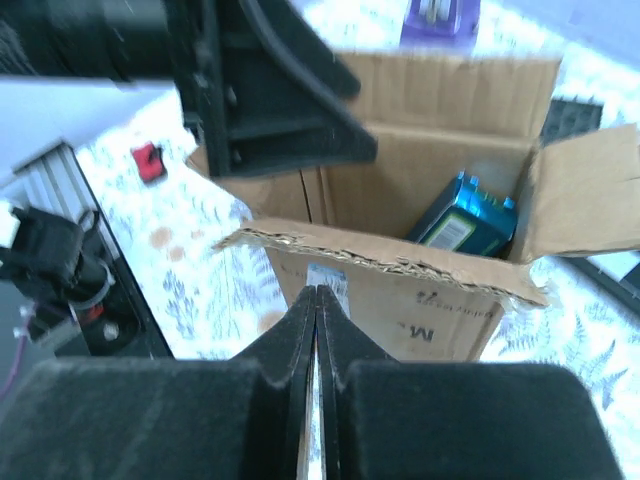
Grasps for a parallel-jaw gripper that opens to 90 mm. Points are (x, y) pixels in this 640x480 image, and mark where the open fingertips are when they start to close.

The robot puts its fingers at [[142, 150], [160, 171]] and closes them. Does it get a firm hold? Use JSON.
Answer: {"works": false, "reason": "finger_hits_object"}

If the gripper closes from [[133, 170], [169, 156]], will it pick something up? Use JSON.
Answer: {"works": true}

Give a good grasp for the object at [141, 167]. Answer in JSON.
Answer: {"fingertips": [[135, 174], [168, 156]]}

